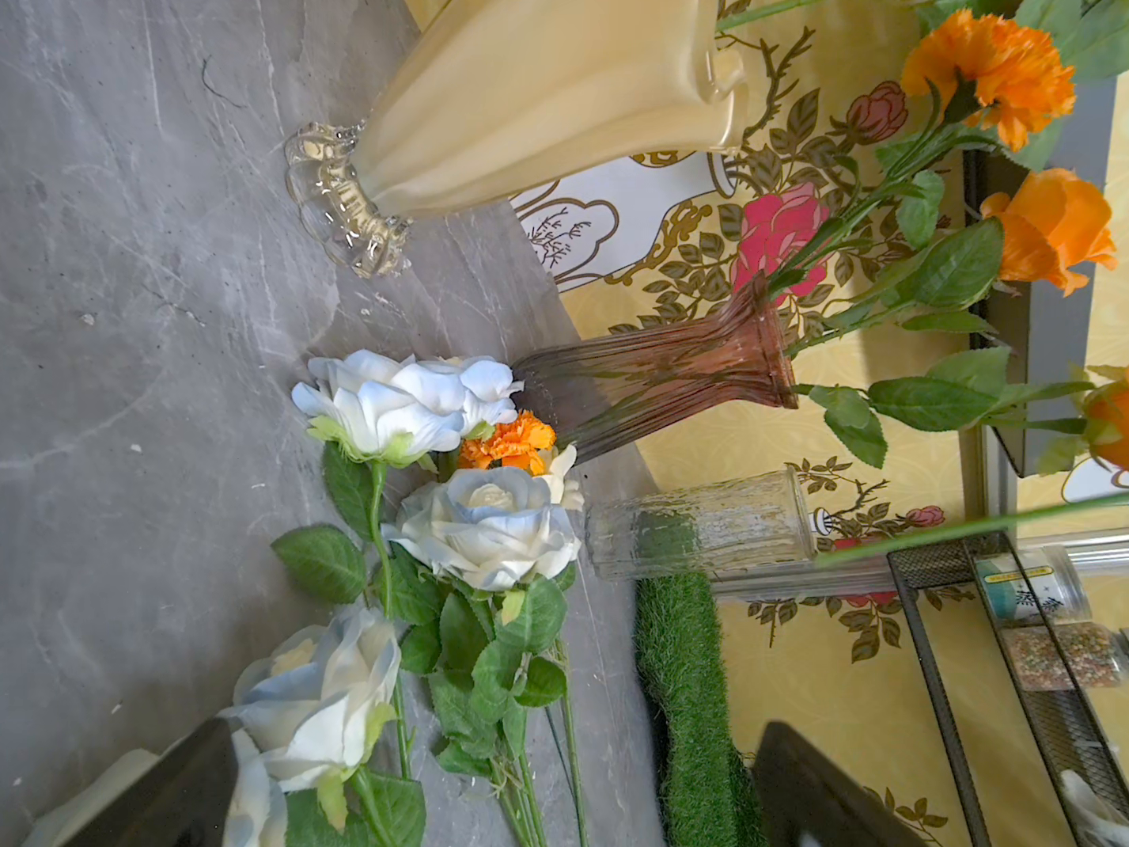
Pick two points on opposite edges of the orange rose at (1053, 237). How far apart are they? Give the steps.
Real size: about 7.5 cm
Edge pixels: (1035, 173), (1069, 293)
Size in pixels = sqrt((1069 - 1035)^2 + (293 - 173)^2) = 125 px
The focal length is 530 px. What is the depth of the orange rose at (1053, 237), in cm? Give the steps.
Distance = focal length * real size / size in pixels = 530 * 7.5 / 125 = 31.8 cm
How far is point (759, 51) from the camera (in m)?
0.467
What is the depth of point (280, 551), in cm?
25.6
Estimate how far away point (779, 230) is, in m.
0.564
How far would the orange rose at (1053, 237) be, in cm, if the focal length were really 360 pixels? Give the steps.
Distance = focal length * real size / size in pixels = 360 * 7.5 / 125 = 21.6 cm
